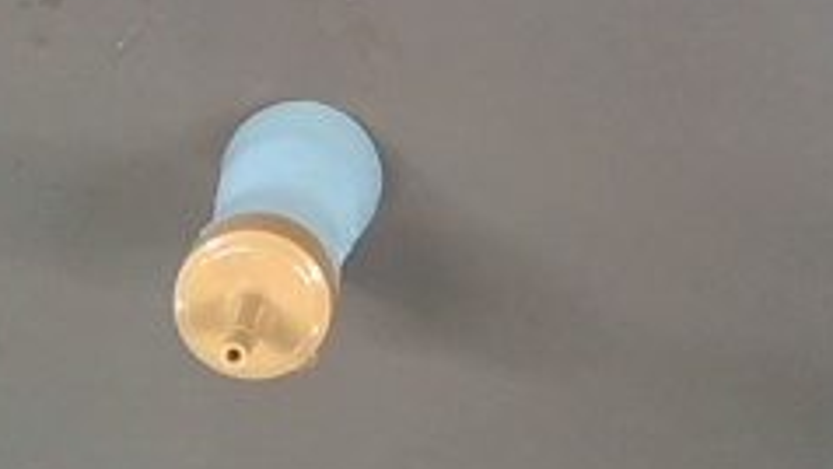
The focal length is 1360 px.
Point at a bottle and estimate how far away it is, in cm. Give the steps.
Location: (299, 180)
Opposite edges: (212, 214), (342, 266)
Size in pixels = √((342 - 212)² + (266 - 214)²) = 140 px
Real size ≈ 4.8 cm
Depth = focal length · real size / size in pixels = 1360 · 4.8 / 140 = 46.6 cm
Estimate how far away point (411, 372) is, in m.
0.62
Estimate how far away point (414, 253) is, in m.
0.61
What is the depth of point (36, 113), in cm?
60.8
